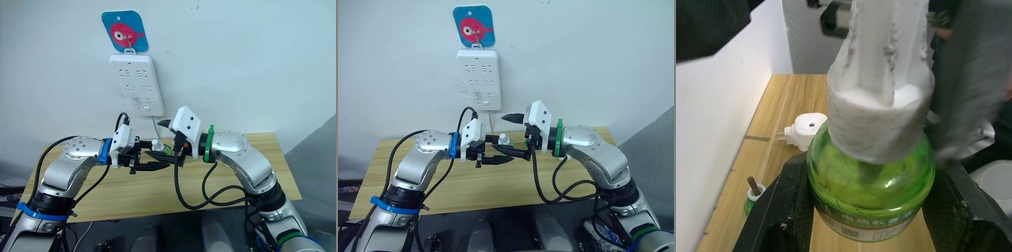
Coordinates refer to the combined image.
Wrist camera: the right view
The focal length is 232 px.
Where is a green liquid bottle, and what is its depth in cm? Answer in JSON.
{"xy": [869, 180], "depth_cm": 6.0}
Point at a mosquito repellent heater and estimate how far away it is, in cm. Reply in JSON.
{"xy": [805, 131], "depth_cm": 36.7}
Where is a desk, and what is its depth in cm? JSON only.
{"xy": [785, 93], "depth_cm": 50.9}
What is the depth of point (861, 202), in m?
0.06
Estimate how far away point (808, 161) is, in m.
0.07
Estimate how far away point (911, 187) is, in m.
0.06
